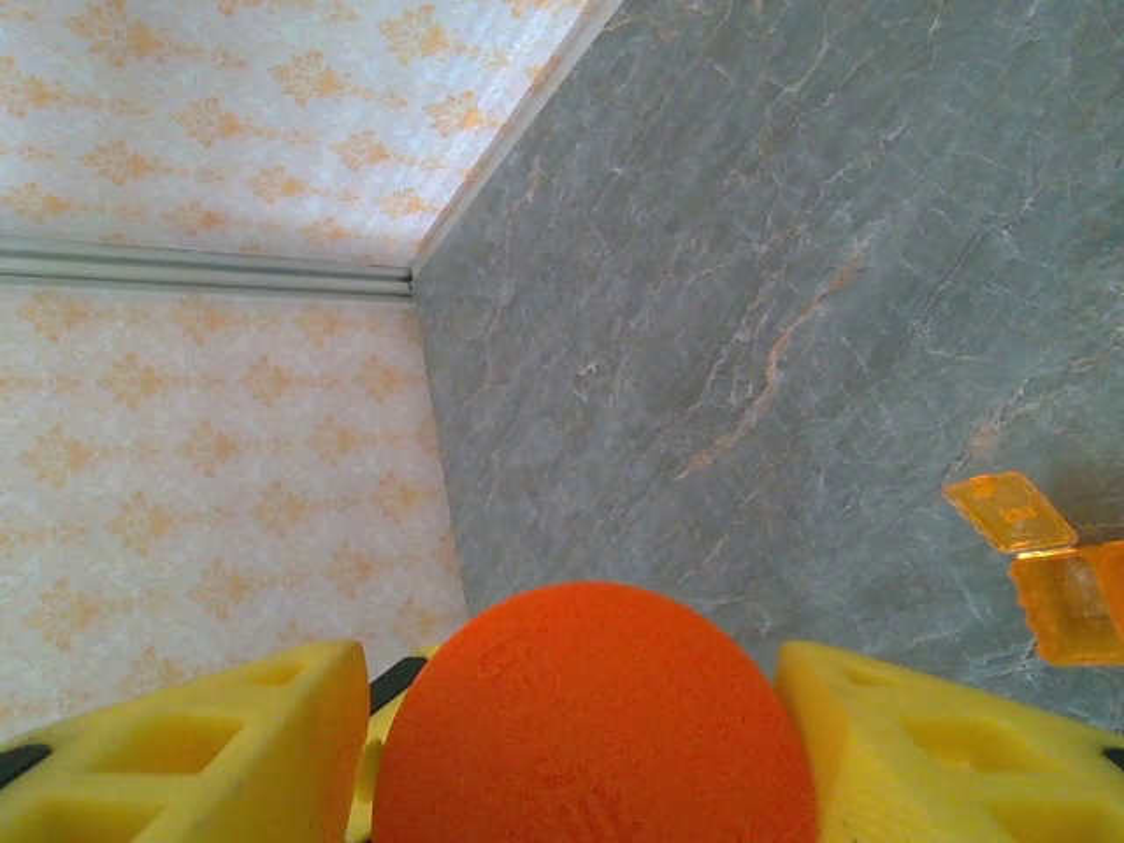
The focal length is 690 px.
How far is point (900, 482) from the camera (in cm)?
31.2
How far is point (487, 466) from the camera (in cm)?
65.4
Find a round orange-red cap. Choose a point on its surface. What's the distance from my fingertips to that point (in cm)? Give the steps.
Where the fingertips would meet: pixel (571, 673), depth ≈ 9.3 cm
Round orange-red cap: pixel (590, 712), depth ≈ 8.0 cm
Forward = object depth - fingertip depth = 8.0 - 9.3 = -1.3 cm
Right of the fingertips ≈ 0.2 cm
Down from the fingertips ≈ -0.1 cm
Straight-line distance = √(forward² + right² + down²) = √((-1.3)² + 0.2² + (-0.1)²) = 1.3 cm
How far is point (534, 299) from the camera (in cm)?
56.9
